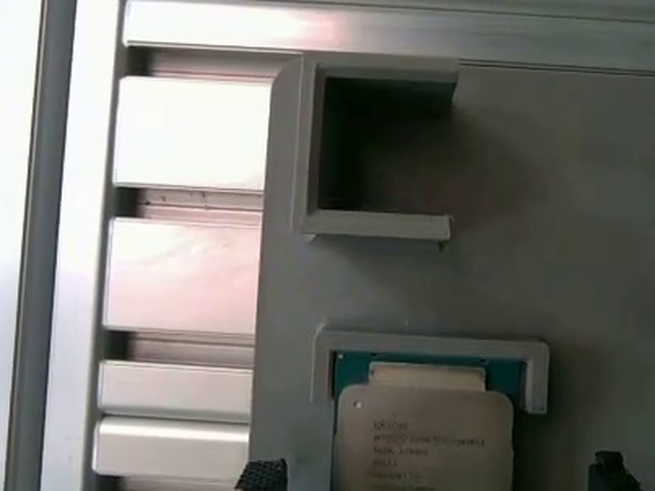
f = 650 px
Not the pixel distance, the real one: how far is the point at [329, 145] from the fixture at pixel [611, 308]?
8.5 centimetres
Along the viewing direction, how far away is the fixture at pixel [611, 308]?
16.3 centimetres
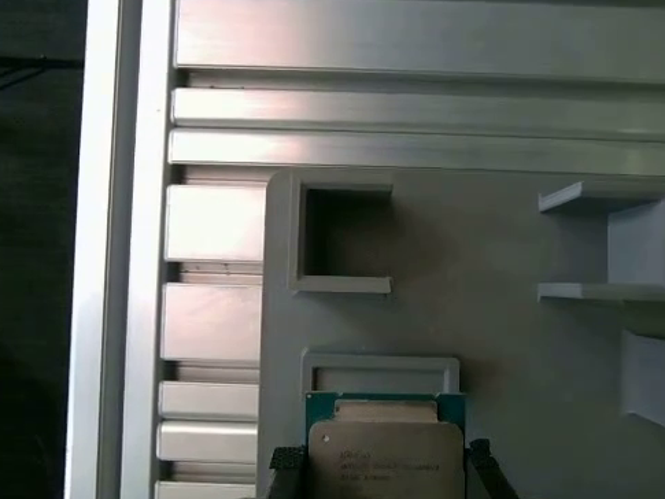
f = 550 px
Not the pixel distance, the real one: how far is the point at [540, 418] from the point at [233, 39]?
19.6 centimetres
Along the viewing direction, how far away is the point at [41, 295]?
108.4 centimetres
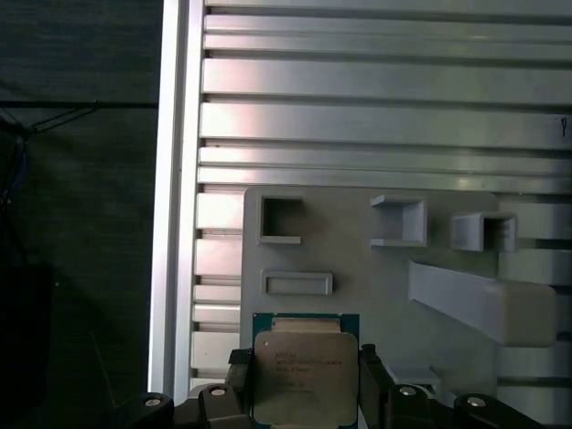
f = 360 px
Not the pixel distance, the real one: how far is the point at [169, 81] from the grey fixture plate at pixel [358, 272]?
23.3 centimetres
Along the viewing direction, how far away is the grey fixture plate at pixel [358, 272]?
30.6 centimetres
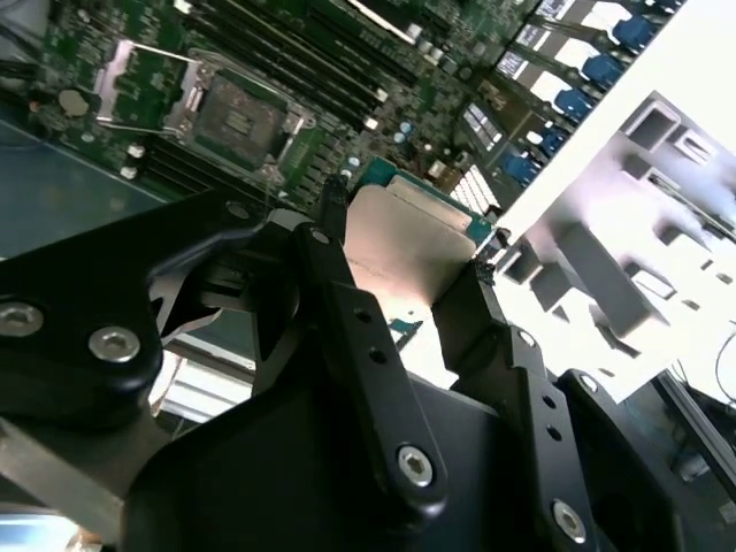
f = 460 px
Not the pixel distance, the real one: how far is the cpu at pixel [407, 247] from the point at [171, 63]?
28.5 centimetres
Along the viewing direction, how far away is the point at [388, 423]?
6.6 centimetres
